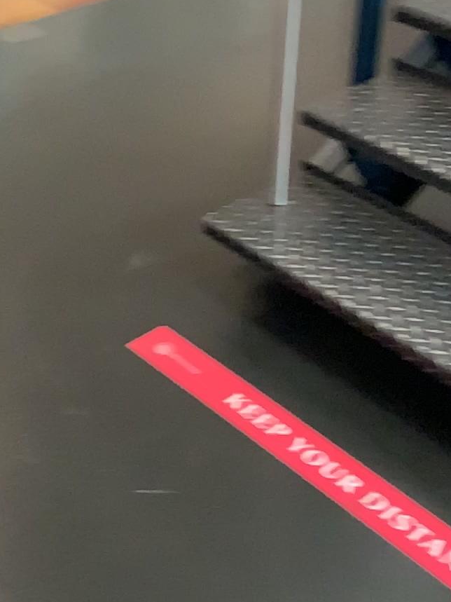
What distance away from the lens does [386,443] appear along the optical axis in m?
2.12

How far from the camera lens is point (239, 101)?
10.9 feet

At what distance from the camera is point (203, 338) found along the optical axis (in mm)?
2360

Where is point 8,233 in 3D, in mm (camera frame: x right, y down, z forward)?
(-522, -161, 2667)

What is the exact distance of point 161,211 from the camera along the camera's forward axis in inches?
109

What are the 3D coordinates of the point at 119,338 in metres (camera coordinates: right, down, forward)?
(-0.22, 0.08, 2.35)

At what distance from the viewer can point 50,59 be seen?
351cm

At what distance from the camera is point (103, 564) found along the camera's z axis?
1.87m

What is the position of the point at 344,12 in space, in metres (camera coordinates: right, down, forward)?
(0.41, -0.98, 3.77)

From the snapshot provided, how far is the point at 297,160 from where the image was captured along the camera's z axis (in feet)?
8.31

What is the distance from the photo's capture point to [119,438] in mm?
2113

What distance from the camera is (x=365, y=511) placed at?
6.53ft
